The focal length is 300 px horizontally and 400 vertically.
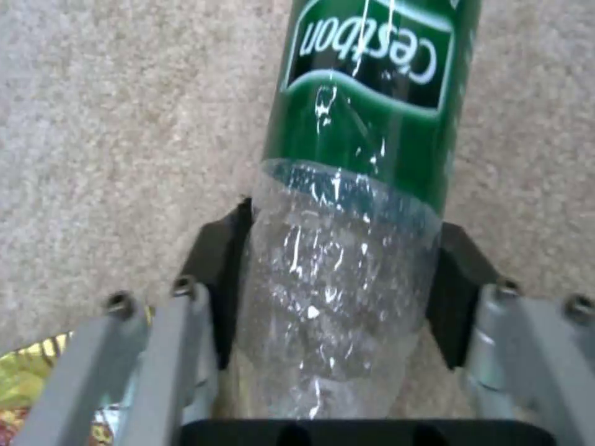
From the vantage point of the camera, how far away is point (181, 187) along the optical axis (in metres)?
0.148

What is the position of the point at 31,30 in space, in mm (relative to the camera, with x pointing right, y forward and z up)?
(-148, 167, 81)

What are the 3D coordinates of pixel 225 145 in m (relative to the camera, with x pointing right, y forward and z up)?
(-0.035, 0.148, 0.029)

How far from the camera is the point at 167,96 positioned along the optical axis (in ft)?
0.507

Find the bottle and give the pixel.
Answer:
(347, 248)

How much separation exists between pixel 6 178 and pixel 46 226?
1.31 inches

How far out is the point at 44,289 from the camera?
0.494ft

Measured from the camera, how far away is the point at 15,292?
15.2 centimetres

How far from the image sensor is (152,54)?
0.520ft

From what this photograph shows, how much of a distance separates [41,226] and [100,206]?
32mm

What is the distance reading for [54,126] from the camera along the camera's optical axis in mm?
161

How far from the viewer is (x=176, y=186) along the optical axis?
0.149 metres

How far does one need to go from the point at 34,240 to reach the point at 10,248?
0.014 metres

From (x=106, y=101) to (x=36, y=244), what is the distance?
66mm

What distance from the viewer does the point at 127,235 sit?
0.487 feet
